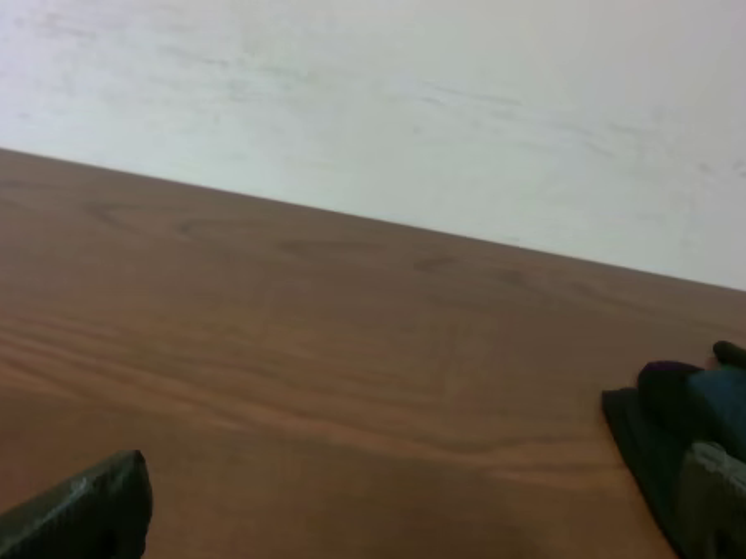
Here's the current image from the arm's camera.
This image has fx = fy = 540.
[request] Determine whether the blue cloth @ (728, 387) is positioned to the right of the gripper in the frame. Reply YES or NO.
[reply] YES
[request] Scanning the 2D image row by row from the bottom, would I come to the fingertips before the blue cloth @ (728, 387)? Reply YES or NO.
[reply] YES.
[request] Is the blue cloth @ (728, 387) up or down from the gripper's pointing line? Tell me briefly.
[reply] You'd move down.
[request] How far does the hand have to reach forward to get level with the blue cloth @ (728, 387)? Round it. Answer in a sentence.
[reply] The forward distance from the fingertips along the tool axis to the blue cloth @ (728, 387) is 26 cm.
